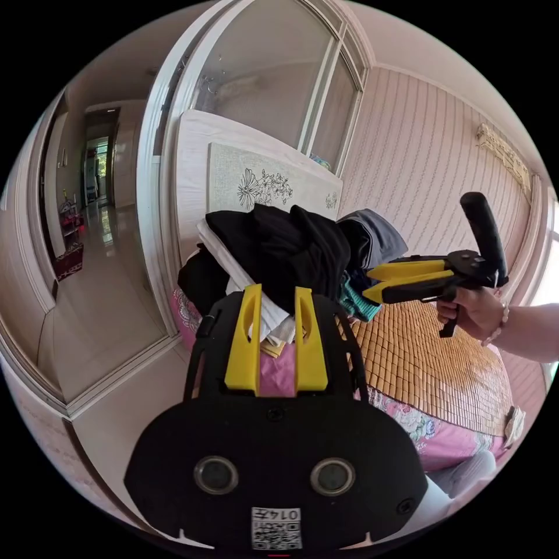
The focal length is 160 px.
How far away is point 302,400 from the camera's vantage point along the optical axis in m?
0.050

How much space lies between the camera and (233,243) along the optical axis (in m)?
0.244

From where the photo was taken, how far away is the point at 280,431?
4.0 cm

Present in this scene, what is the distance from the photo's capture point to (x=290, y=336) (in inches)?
11.52

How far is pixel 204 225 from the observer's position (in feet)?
0.895

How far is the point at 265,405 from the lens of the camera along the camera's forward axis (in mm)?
49

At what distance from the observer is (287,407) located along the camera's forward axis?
0.048 meters
